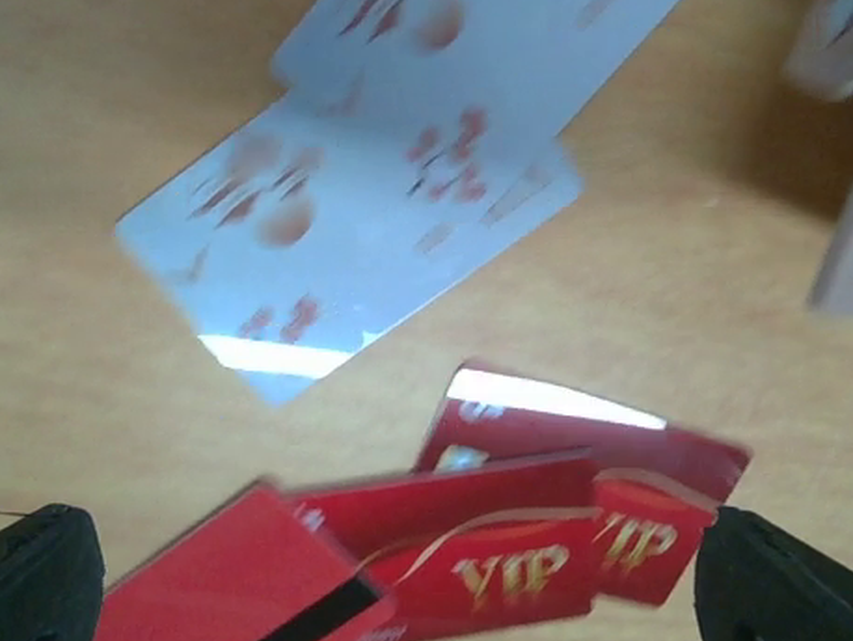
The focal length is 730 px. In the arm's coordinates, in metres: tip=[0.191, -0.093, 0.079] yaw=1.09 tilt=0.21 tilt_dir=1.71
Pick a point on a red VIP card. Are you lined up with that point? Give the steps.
Red VIP card: pixel (246, 602)
Spot straight below the gripper: (345, 338)
Error right in the picture ≈ -0.027 m
Error up in the picture ≈ -0.072 m
Picture right, in the arm's axes = (cos(yaw), sin(yaw)) = (cos(1.09), sin(1.09)) = (0.462, 0.887)
Picture up, in the arm's axes = (-sin(yaw), cos(yaw)) = (-0.887, 0.462)
Move = error right * picture right + error up * picture up = -0.027 * (0.462, 0.887) + (-0.072) * (-0.887, 0.462) = (0.051, -0.057) m
Goal = tip + move = (0.191, -0.093) + (0.051, -0.057) = (0.242, -0.150) m
Distance to move = sqrt(0.051^2 + (-0.057)^2) = 0.076 m
Lined up (within 0.02 m)? 0.076 >= 0.02, so no
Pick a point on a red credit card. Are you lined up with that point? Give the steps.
Red credit card: pixel (483, 548)
Spot straight below the gripper: (345, 338)
Error right in the picture ≈ 0.034 m
Error up in the picture ≈ -0.061 m
Picture right, in the arm's axes = (cos(yaw), sin(yaw)) = (cos(1.09), sin(1.09)) = (0.462, 0.887)
Picture up, in the arm's axes = (-sin(yaw), cos(yaw)) = (-0.887, 0.462)
Move = error right * picture right + error up * picture up = 0.034 * (0.462, 0.887) + (-0.061) * (-0.887, 0.462) = (0.070, 0.002) m
Goal = tip + move = (0.191, -0.093) + (0.070, 0.002) = (0.261, -0.091) m
Distance to move = sqrt(0.070^2 + 0.002^2) = 0.070 m
Lined up (within 0.02 m)? 0.070 >= 0.02, so no
